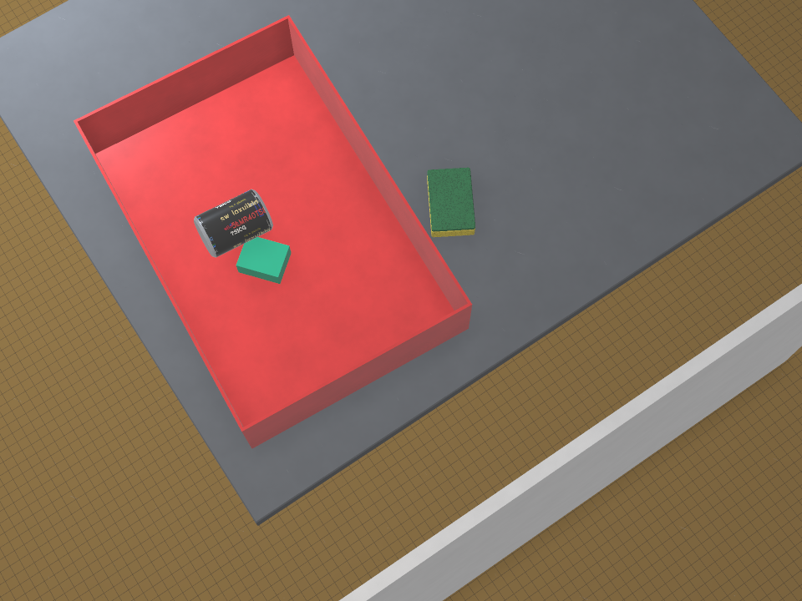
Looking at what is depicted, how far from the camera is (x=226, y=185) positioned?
200.1 cm

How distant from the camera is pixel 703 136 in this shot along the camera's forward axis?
203.0 centimetres

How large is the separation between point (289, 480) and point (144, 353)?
92.9 cm

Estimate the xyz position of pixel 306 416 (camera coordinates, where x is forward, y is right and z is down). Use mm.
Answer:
(1857, -151, 185)

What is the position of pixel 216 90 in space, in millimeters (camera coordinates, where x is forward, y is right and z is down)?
(2052, -323, -369)

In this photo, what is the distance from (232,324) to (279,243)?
0.15 meters

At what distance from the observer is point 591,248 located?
1962 mm

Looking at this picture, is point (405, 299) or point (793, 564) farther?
point (793, 564)

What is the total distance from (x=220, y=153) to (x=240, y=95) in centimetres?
11.6

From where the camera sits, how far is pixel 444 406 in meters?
2.61

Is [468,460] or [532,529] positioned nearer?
[532,529]

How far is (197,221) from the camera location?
6.131ft

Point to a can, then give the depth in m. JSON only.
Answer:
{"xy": [233, 223], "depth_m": 1.867}

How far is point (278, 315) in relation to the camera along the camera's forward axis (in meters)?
1.92

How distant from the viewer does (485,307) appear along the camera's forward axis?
192.8 centimetres

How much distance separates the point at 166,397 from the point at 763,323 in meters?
1.43

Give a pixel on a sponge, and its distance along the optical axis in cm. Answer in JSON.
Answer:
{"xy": [450, 202], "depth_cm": 195.8}

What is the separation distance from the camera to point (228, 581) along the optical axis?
8.145ft

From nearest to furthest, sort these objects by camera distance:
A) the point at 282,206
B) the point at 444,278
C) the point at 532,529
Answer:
the point at 444,278, the point at 282,206, the point at 532,529
